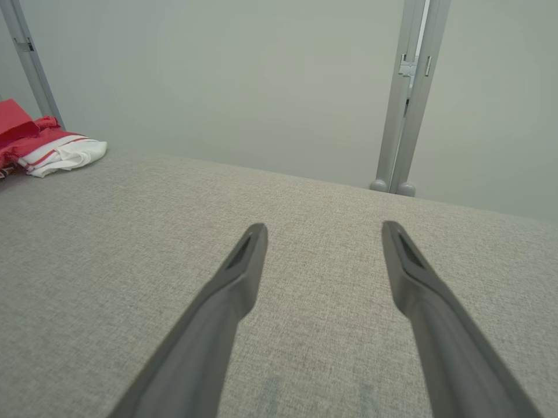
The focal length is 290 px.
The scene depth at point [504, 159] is 21.4 in.
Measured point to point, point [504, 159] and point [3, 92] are 50.2 in apart.
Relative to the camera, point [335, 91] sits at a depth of 23.7 in.
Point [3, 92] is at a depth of 32.6 in.
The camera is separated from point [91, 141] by 17.9 in.
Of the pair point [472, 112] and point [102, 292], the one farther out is point [472, 112].
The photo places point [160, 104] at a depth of 31.0 in.
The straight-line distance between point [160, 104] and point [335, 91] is 18.5 in.
